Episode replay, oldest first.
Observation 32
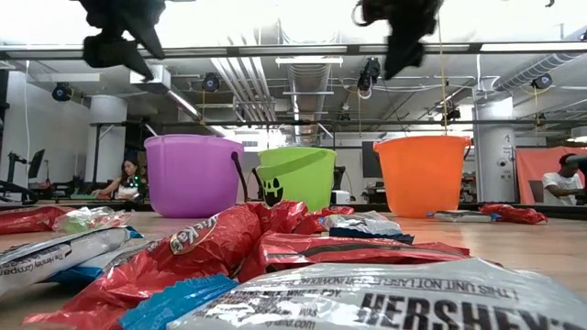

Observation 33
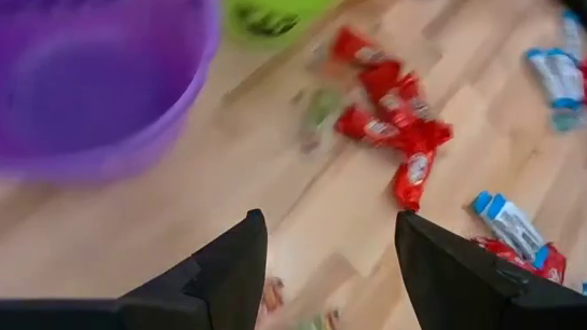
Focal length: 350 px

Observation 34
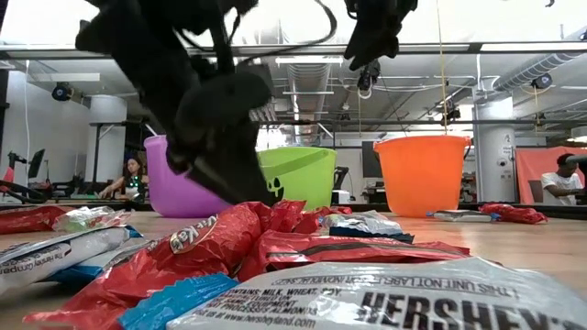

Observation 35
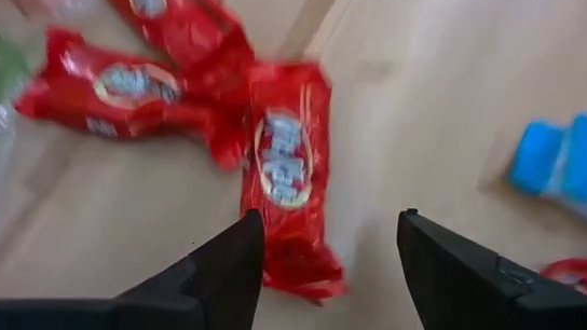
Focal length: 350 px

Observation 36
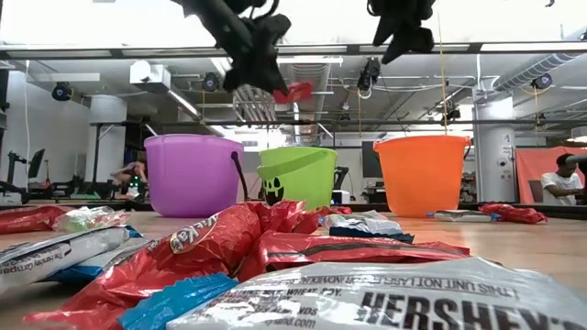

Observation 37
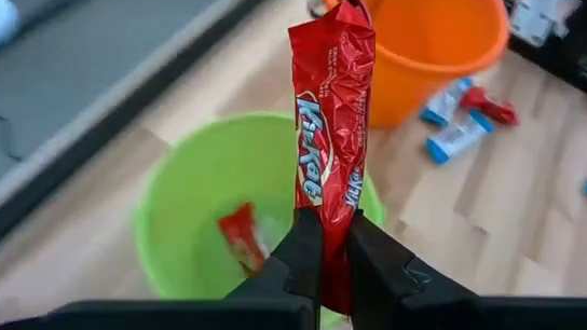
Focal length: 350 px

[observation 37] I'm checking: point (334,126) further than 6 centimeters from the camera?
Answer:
yes
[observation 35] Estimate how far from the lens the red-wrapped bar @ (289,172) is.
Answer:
11.8 centimeters
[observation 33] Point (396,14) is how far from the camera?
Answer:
42.6 centimeters
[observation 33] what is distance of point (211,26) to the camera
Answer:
19.6 centimeters
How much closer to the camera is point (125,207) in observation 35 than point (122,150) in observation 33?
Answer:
4.3 centimeters
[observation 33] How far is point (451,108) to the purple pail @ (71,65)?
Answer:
39.7 centimeters
